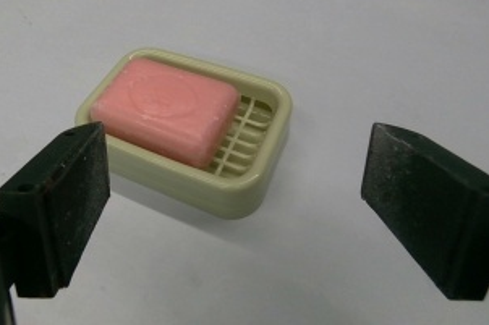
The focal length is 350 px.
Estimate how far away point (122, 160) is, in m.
0.209
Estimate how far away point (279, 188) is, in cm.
21.5
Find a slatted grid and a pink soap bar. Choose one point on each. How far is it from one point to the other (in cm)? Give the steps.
Slatted grid: pixel (237, 152), depth: about 21.2 cm
Pink soap bar: pixel (165, 109), depth: about 20.1 cm
Offset in the image plane: about 4.9 cm
Depth offset = 21.2 - 20.1 = 1.1 cm
Total distance = sqrt(offset in the image plane^2 + depth offset^2) = sqrt(4.9^2 + 1.1^2) = 5.0 cm
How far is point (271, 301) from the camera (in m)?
0.177
